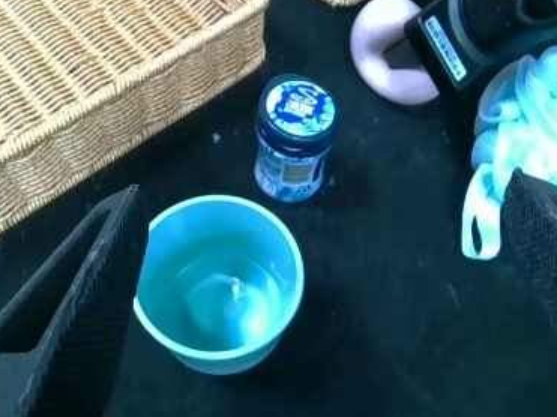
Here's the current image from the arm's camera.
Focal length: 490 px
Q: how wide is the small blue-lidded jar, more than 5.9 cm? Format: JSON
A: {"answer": false}
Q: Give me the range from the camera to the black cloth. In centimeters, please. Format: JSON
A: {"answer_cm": 29.6}
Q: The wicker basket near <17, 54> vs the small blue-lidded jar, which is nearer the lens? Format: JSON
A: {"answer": "small blue-lidded jar"}
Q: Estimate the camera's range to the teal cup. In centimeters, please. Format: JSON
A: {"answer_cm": 30.6}
